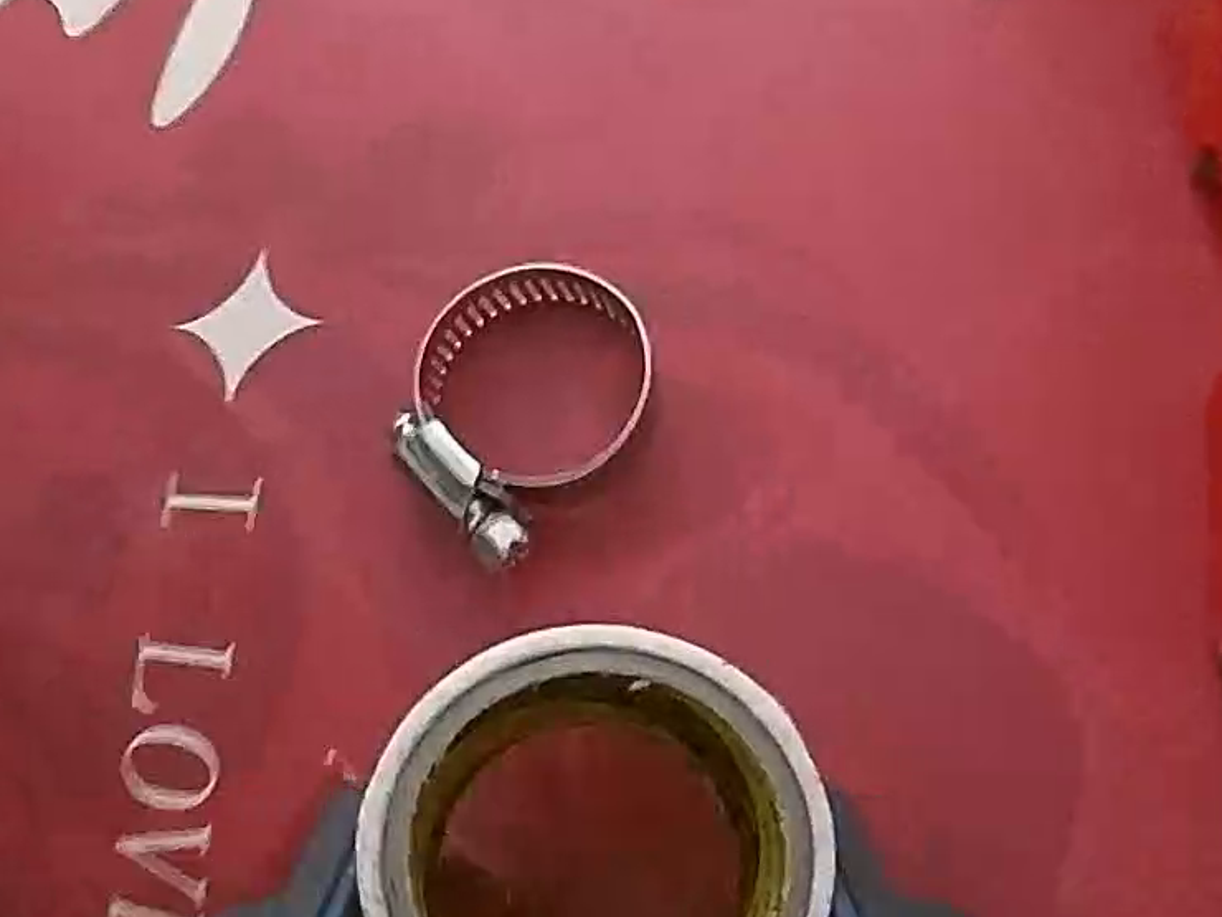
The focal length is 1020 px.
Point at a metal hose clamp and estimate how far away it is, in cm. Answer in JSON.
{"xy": [476, 493], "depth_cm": 13.4}
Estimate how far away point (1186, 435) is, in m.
0.132
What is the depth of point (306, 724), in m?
0.144
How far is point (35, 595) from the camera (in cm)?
15.7
